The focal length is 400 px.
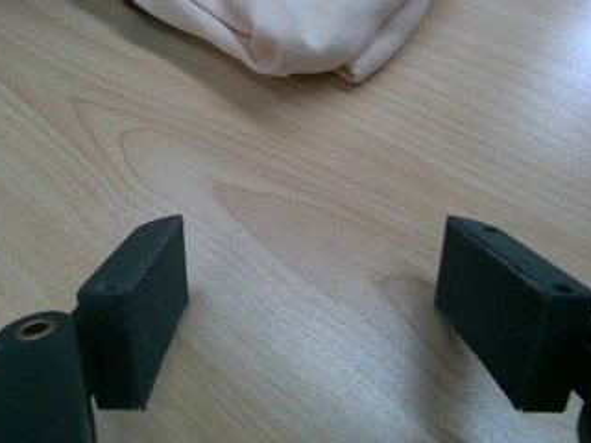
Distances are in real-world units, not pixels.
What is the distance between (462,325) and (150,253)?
0.214 feet

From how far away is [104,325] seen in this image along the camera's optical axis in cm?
6.2

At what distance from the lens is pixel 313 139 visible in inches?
5.49

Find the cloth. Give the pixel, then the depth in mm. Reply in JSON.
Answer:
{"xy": [294, 28], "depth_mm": 130}

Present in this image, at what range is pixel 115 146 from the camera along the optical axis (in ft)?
0.440

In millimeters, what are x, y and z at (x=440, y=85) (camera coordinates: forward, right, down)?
(158, 56, -53)

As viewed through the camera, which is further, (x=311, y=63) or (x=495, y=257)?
(x=311, y=63)

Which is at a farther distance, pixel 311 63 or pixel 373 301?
pixel 311 63

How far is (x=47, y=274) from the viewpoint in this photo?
0.107 m

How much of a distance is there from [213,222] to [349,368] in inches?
2.20

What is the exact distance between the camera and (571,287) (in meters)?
0.065

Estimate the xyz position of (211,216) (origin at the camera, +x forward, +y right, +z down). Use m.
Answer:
(0.120, -0.025, -0.001)

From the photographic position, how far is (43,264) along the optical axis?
4.26 inches

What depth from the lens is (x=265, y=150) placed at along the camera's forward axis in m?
0.136

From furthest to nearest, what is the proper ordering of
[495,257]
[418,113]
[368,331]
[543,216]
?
[418,113]
[543,216]
[368,331]
[495,257]

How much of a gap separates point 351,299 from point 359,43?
91mm

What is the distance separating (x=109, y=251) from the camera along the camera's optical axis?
0.112 meters

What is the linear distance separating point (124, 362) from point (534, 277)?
68 mm
